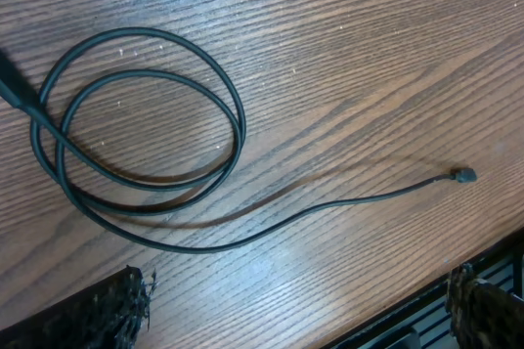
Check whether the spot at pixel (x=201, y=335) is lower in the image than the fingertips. Yes.
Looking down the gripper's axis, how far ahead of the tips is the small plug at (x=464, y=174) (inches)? 7.1 in.
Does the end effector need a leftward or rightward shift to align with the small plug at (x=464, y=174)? Right.
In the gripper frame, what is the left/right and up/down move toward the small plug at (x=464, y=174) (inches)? Right by 5.7 in / down by 2.0 in.
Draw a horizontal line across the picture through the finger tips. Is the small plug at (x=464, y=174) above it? Yes.
